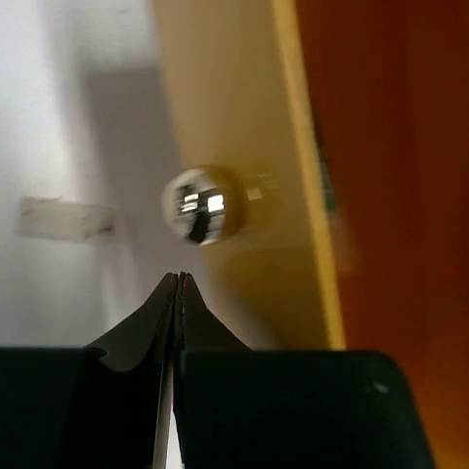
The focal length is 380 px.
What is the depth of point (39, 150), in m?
0.22
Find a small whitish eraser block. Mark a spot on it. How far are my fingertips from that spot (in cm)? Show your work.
Where the fingertips would meet: pixel (178, 282), depth ≈ 14.9 cm
Small whitish eraser block: pixel (50, 219), depth ≈ 21.5 cm
Ahead = object depth - fingertip depth = 21.5 - 14.9 = 6.6 cm
Right of the fingertips ≈ -7.5 cm
Down from the fingertips ≈ -2.8 cm
Total distance = √(ahead² + right² + down²) = √(6.6² + (-7.5)² + (-2.8)²) = 10.4 cm
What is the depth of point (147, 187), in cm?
23.9
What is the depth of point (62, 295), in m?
0.23
